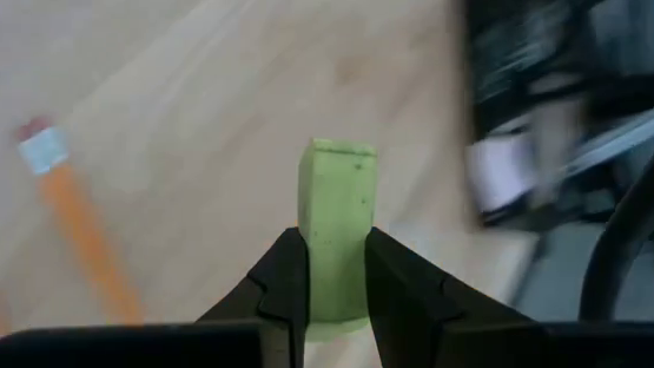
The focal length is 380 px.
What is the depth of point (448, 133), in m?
0.312
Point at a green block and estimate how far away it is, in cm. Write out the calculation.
Position in the image: (337, 163)
Edge pixels: (329, 336), (339, 141)
Apparent size = √((339 - 329)² + (336 - 141)²) = 195 px
Actual size ≈ 4.8 cm
Depth = focal length × actual size / apparent size = 380 × 4.8 / 195 = 9.4 cm
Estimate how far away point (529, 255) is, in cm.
39.7
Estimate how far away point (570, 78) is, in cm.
36.0
